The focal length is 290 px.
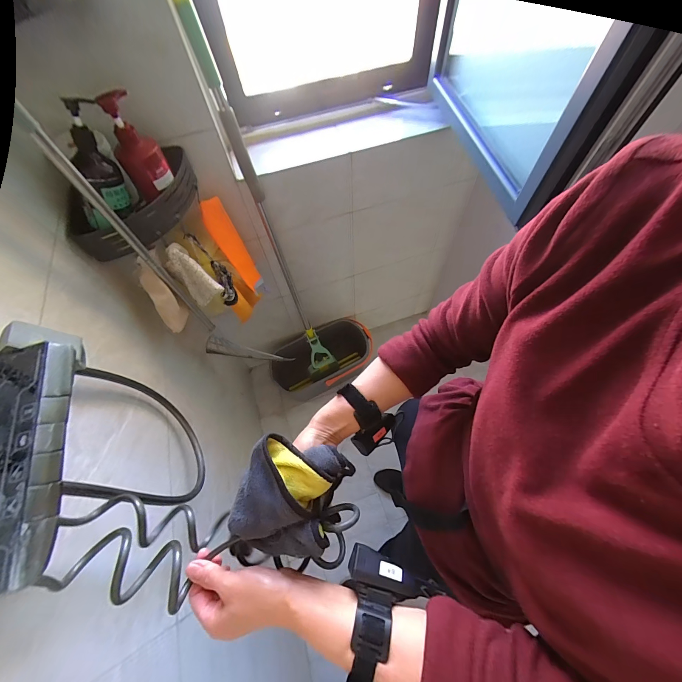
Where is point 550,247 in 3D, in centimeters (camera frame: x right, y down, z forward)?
(15.1, -6.7, 21.2)

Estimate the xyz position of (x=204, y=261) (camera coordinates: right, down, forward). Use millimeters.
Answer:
(-326, -190, 706)

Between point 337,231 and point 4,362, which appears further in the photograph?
point 337,231

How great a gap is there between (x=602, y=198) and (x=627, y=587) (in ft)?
0.740

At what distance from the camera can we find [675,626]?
141mm

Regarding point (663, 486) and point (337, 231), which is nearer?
point (663, 486)

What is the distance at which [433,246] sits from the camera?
119.2 centimetres

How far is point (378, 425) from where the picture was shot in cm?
43.2

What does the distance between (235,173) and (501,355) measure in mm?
715

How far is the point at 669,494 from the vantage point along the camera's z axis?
0.466 feet

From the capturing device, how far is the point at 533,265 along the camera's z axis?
22.7 cm

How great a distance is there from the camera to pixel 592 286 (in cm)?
18.7

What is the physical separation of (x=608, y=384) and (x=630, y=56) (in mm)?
411

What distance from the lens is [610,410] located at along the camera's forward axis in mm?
181

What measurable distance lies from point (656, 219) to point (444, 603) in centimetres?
35.2

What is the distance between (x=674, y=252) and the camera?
15.9 centimetres

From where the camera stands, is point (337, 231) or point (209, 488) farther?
point (337, 231)

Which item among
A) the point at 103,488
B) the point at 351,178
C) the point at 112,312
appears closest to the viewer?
the point at 103,488

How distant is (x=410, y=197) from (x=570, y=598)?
0.952 meters

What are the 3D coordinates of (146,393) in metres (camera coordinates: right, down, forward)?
(-0.376, 0.100, 0.569)

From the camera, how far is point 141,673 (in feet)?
1.291

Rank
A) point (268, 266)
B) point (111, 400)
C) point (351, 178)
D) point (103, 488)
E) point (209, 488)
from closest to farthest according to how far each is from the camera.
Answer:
point (103, 488) < point (111, 400) < point (209, 488) < point (351, 178) < point (268, 266)

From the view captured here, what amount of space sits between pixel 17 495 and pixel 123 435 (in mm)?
289
